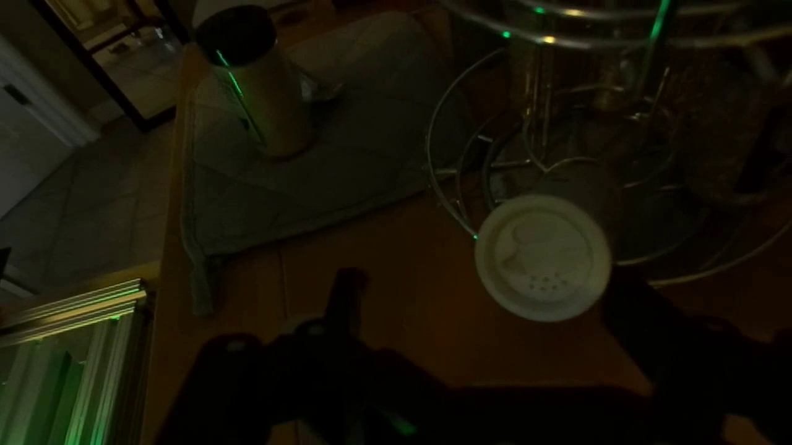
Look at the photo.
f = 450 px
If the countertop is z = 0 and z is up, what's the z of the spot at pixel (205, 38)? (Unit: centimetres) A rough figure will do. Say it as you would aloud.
Nine centimetres.
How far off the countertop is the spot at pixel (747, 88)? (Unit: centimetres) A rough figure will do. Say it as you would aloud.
Nine centimetres.
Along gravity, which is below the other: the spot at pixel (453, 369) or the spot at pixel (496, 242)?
The spot at pixel (453, 369).
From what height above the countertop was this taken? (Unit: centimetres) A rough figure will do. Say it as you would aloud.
Twenty-one centimetres.
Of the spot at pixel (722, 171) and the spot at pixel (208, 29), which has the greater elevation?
The spot at pixel (208, 29).
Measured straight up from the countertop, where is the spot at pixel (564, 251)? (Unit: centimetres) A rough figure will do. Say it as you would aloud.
Eleven centimetres.
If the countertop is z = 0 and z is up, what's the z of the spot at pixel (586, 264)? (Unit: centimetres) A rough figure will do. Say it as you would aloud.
Ten centimetres.
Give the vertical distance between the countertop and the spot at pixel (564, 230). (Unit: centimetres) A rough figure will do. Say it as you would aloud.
Eleven centimetres.
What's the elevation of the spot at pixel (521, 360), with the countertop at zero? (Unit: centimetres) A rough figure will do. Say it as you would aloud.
Zero centimetres.
